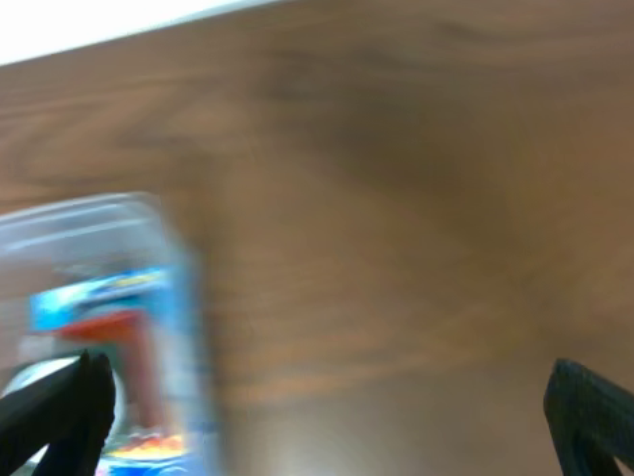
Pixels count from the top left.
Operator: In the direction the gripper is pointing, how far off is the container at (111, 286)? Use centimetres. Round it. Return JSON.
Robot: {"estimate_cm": 21}
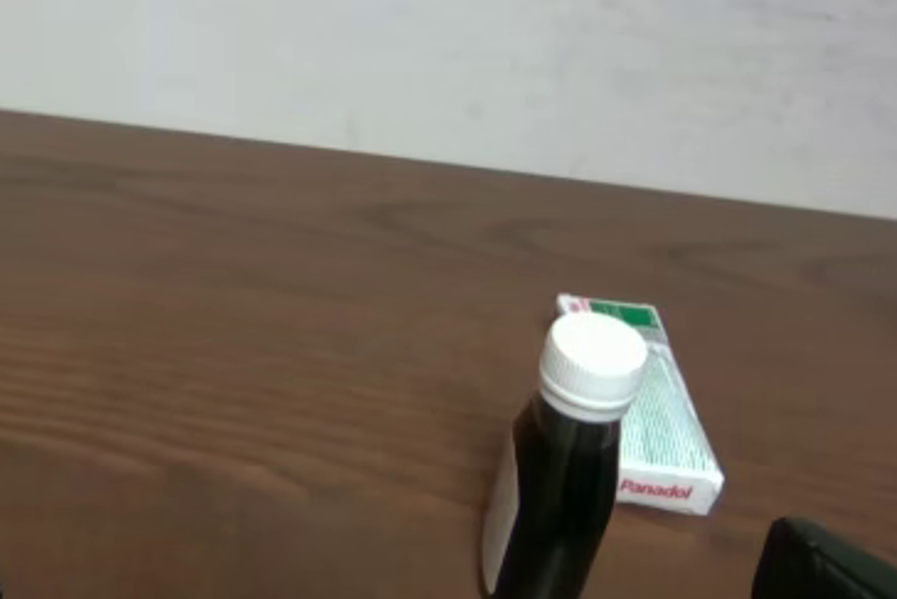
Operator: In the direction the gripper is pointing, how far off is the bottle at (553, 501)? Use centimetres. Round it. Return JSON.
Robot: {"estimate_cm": 12}
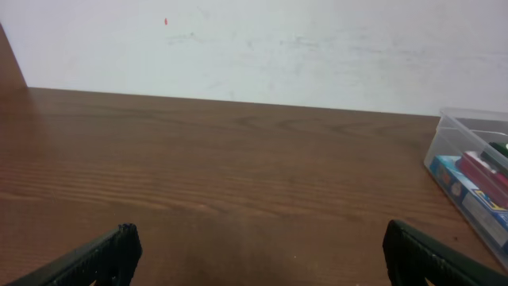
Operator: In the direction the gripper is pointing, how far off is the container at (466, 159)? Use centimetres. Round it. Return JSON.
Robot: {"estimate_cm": 25}
